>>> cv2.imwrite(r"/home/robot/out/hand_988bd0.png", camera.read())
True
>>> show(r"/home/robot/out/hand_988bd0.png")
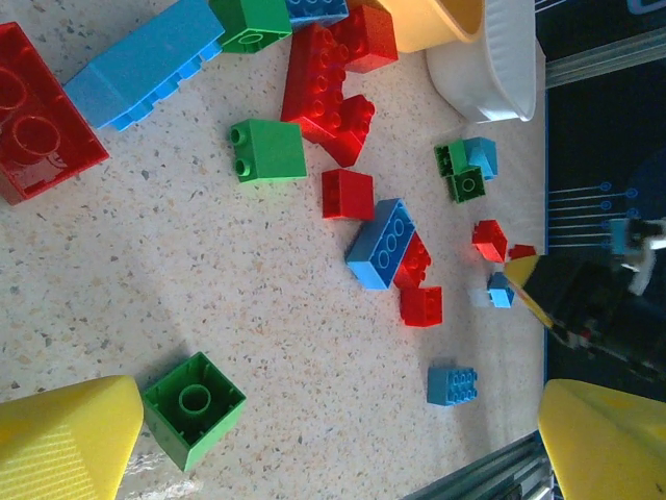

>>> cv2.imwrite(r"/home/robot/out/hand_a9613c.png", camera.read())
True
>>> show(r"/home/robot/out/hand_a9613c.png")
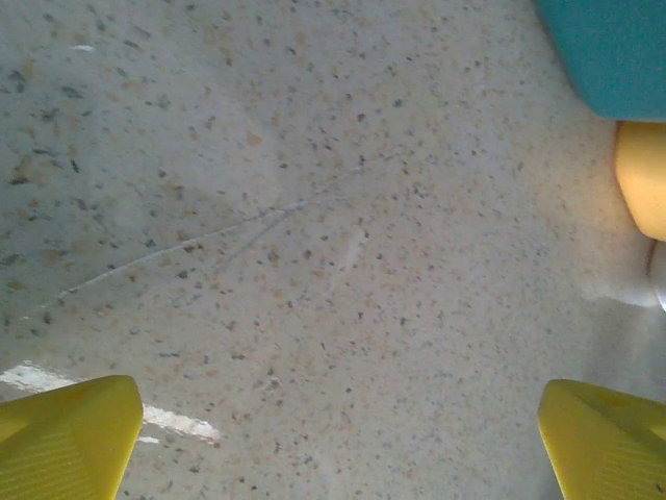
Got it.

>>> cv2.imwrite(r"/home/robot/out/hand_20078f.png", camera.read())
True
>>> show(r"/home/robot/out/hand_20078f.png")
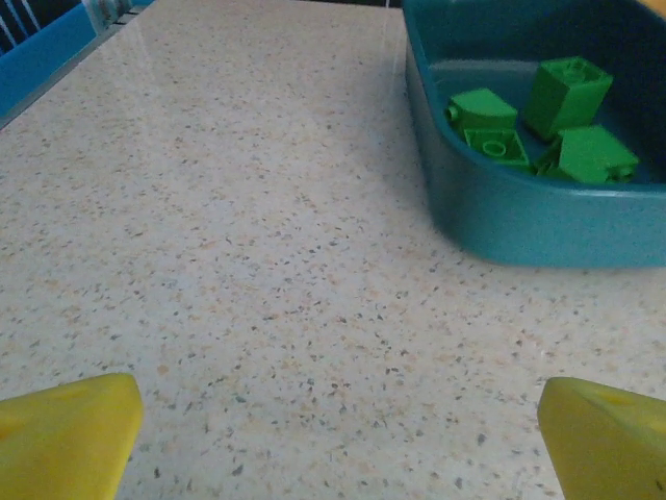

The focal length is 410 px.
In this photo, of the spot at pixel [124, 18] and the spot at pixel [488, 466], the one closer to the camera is the spot at pixel [488, 466].
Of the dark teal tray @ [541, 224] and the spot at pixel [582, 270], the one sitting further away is the spot at pixel [582, 270].
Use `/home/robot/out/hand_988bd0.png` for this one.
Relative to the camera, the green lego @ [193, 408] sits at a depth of 18 cm.
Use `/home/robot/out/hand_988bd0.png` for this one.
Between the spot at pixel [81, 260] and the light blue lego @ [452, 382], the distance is 31 cm.
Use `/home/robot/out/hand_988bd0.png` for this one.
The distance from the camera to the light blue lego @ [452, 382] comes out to 36 cm.
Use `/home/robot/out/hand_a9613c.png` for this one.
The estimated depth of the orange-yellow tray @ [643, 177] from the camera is 26 cm.
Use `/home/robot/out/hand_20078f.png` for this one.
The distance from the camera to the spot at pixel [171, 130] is 28 cm.
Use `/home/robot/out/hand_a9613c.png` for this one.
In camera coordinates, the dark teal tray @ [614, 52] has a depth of 17 cm.
